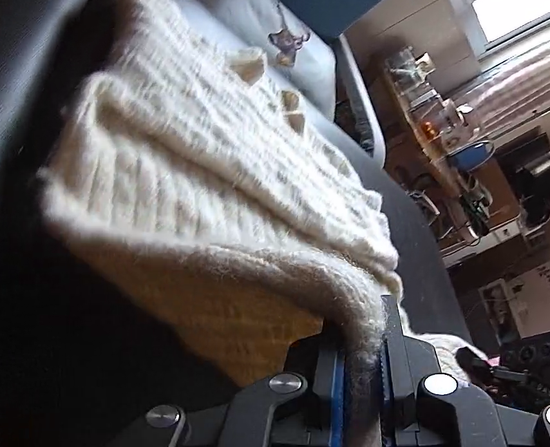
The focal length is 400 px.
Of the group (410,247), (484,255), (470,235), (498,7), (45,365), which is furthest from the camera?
(484,255)

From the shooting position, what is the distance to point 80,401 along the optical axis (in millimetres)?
176

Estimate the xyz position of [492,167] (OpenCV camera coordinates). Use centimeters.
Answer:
(134.2, -34.2, 218.0)

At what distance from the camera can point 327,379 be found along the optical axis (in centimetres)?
8.6

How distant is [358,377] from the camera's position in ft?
0.315

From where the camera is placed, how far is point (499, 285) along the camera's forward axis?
2.564 metres

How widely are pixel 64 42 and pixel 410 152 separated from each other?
122.6 centimetres

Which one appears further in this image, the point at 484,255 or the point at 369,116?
the point at 484,255

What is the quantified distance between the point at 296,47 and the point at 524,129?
192.6 centimetres

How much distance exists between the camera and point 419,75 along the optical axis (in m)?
1.377

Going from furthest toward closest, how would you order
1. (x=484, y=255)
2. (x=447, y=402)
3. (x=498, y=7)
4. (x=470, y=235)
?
(x=484, y=255) → (x=470, y=235) → (x=498, y=7) → (x=447, y=402)

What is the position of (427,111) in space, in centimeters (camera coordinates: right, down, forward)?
(56.8, -42.8, 137.8)

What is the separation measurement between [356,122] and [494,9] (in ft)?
3.704

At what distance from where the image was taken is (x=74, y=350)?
0.186 meters

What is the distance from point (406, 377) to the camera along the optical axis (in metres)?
0.084

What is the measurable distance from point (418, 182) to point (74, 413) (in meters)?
1.570

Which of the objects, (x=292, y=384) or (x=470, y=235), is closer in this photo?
(x=292, y=384)

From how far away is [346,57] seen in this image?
3.507 feet

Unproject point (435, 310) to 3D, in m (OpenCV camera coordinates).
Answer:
(0.295, 0.169, 0.689)

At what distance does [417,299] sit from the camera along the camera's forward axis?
0.643 meters

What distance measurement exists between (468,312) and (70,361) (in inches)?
113.93

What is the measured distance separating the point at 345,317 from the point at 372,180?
65.4cm

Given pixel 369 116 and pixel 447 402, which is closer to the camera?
pixel 447 402
